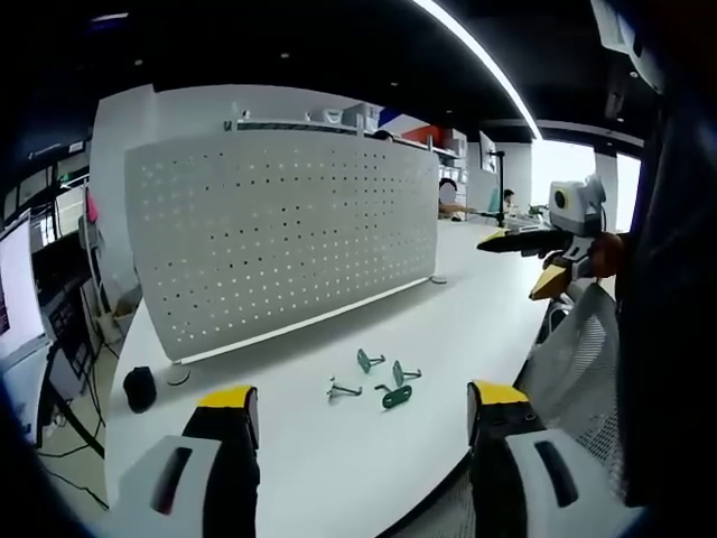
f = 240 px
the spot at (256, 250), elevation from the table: 7 inches
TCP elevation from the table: 7 inches
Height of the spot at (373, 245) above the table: 5 inches
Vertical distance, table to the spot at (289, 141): 14 inches
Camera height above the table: 10 inches
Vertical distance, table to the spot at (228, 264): 6 inches
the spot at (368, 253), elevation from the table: 5 inches
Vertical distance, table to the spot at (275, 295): 3 inches
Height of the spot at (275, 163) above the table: 12 inches
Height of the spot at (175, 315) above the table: 4 inches
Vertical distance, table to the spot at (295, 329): 0 inches
